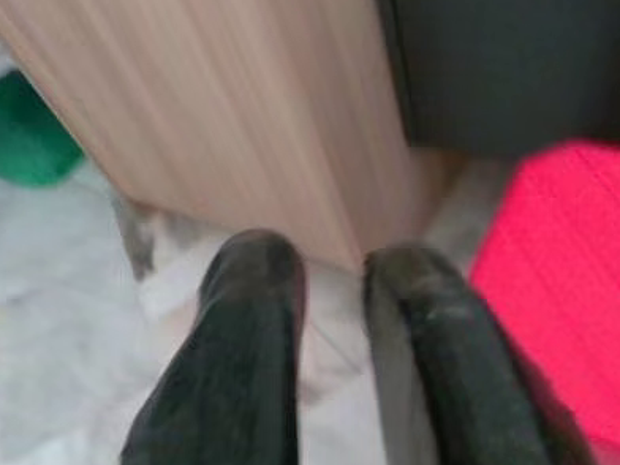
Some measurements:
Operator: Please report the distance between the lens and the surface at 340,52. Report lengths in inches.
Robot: That's 29 in.
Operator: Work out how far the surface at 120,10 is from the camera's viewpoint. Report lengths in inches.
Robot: Roughly 30 in from the viewpoint.
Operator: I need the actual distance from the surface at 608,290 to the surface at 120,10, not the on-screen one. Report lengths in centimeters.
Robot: approx 60 cm
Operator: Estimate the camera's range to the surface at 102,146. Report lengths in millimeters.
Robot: About 1121 mm from the camera.
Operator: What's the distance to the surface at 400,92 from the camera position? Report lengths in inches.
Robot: 34 in or so.
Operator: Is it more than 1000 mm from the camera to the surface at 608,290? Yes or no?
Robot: No
